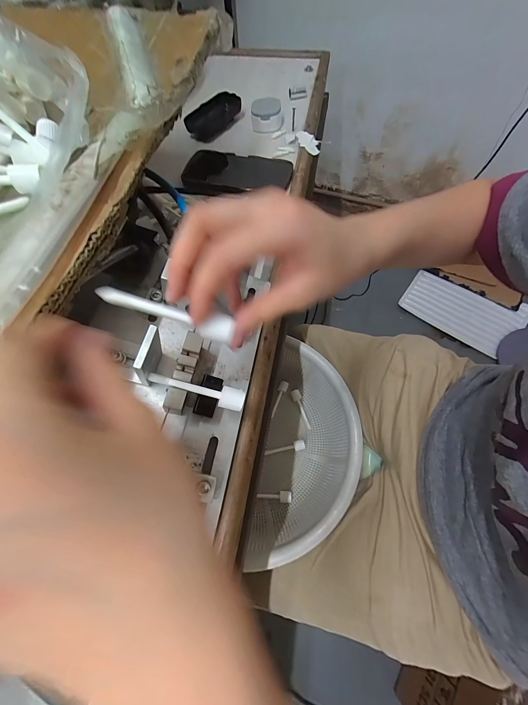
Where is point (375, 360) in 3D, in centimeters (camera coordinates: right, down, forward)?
(17.9, 1.3, 43.5)

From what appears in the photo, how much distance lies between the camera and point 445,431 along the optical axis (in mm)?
332

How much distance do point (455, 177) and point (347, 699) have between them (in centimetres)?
170.9

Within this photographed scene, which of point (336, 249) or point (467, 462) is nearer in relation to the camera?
point (336, 249)

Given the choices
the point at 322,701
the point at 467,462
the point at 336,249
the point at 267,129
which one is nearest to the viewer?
the point at 336,249

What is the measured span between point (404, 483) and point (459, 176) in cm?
125.3

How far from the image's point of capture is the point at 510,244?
0.228 metres

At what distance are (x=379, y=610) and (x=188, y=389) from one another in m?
0.337

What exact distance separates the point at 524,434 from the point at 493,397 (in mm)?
128

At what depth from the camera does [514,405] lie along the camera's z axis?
207 mm

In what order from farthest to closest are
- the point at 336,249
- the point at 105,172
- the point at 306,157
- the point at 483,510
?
the point at 306,157
the point at 483,510
the point at 105,172
the point at 336,249

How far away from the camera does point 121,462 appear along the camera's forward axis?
0.247ft

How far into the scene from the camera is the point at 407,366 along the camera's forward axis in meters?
0.410

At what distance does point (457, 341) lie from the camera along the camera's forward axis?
1.089 meters

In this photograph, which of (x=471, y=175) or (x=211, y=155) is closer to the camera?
(x=211, y=155)

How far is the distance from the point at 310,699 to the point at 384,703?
18.6 centimetres

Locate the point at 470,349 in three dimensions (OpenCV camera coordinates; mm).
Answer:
(808, -11, 1065)

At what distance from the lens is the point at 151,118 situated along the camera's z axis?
227 millimetres

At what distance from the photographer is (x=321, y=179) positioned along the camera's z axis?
1.455 m

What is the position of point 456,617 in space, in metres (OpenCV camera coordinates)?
(0.202, 0.279, 0.286)

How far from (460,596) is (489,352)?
107.7 cm

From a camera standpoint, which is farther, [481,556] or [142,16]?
[142,16]

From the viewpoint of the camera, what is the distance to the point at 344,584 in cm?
33.9
